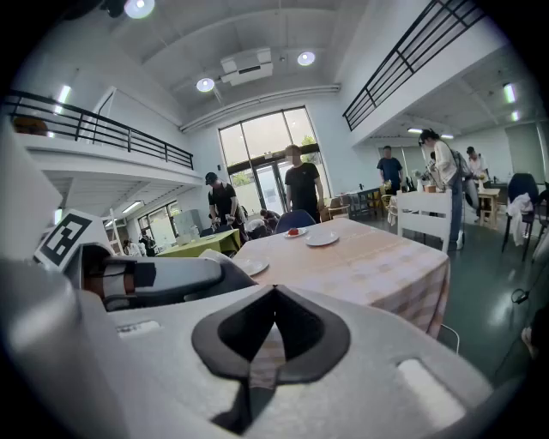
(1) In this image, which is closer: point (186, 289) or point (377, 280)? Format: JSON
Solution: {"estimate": "point (186, 289)"}
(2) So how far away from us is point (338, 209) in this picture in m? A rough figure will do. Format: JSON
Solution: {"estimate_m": 3.5}
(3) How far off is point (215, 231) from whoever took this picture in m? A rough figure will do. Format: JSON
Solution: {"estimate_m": 2.0}
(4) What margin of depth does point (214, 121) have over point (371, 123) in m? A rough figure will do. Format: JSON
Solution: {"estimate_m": 1.2}
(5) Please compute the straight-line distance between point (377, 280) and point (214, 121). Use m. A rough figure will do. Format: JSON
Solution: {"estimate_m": 5.7}
